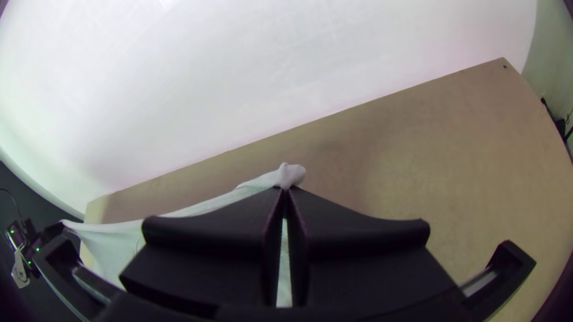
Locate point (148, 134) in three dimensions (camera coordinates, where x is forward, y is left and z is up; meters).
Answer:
(0.259, 0.206, 0.002)

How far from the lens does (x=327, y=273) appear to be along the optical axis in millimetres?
34

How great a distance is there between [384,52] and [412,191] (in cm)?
15.3

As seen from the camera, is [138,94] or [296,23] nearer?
[296,23]

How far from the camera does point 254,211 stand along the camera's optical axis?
0.202 feet

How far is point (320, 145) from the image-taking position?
0.709ft

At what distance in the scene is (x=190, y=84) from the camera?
8.33 inches

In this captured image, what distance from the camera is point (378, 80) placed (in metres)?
0.226

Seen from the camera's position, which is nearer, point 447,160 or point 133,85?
point 447,160

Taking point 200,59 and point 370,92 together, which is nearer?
point 200,59

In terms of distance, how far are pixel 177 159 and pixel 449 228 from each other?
1.195 feet

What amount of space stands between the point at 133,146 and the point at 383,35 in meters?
0.393

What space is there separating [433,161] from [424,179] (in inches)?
0.83

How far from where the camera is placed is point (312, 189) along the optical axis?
19.2cm

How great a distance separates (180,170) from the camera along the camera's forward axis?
294 millimetres

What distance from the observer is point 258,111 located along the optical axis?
0.820ft

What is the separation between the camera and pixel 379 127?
19.7cm

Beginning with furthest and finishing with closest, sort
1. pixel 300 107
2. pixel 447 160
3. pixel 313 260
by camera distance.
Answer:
pixel 300 107, pixel 447 160, pixel 313 260

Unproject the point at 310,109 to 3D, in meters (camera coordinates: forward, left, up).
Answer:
(0.250, -0.030, 0.033)

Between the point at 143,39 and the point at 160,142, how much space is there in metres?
0.166

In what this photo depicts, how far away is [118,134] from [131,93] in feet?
0.335

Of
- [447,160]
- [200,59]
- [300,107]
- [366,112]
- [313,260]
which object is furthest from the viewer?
[300,107]

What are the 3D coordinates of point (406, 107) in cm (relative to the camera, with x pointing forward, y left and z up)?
(19.5, -13.1, 3.1)
